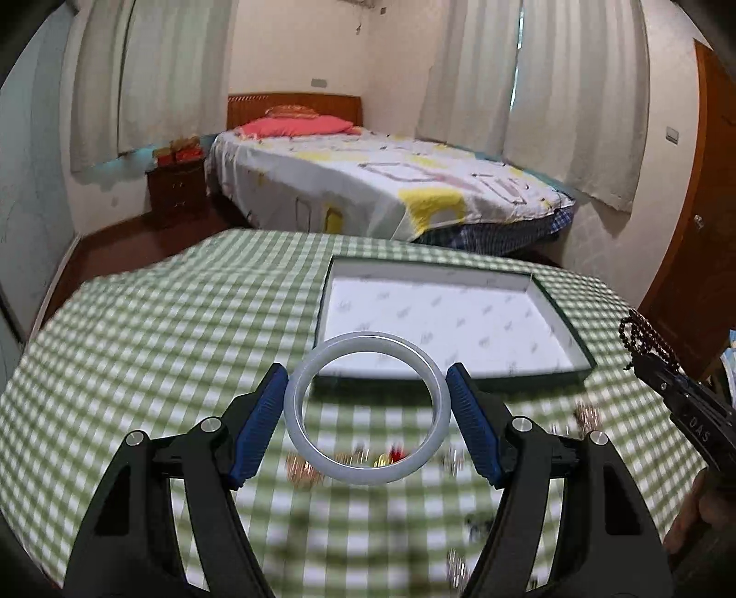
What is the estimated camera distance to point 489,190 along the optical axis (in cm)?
89.3

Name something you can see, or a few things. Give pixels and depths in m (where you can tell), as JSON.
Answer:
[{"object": "white-lined tray", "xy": [506, 385], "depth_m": 0.254}, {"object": "gold chain", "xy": [301, 469]}, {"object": "bed", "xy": [377, 180], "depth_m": 0.652}, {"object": "nightstand", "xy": [177, 189], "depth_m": 1.581}, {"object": "pale jade bangle", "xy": [295, 407]}]

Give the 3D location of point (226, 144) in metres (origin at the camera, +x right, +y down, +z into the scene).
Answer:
(-0.974, -1.045, 1.564)

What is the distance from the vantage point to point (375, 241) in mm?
573

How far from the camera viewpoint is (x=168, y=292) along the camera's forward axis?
34.7 centimetres

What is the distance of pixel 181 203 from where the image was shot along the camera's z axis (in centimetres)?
165.5

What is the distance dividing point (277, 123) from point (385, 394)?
2130mm

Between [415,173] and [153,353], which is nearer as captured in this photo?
[153,353]

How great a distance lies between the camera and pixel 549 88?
42.89 inches

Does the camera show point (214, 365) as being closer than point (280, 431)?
No

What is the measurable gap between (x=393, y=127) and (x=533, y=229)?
5.923ft

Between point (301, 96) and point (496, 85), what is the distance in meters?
1.670

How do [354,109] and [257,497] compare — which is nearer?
[257,497]

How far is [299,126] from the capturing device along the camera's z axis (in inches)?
69.90

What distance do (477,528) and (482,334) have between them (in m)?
0.238

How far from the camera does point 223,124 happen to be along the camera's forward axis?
1727 millimetres

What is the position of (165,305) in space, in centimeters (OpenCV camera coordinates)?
(-28.6, 1.1, 32.6)

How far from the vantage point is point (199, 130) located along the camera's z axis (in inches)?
64.65
